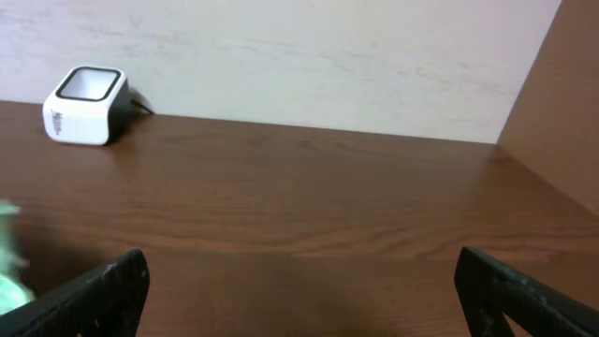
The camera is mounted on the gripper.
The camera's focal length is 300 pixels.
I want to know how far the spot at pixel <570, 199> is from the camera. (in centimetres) 49.9 centimetres
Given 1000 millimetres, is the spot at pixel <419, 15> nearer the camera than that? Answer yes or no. yes
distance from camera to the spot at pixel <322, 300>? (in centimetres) 27.5 centimetres
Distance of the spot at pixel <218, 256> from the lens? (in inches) 11.9 inches
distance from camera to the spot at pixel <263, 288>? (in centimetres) 27.8 centimetres
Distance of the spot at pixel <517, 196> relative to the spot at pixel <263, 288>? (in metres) 0.445 metres
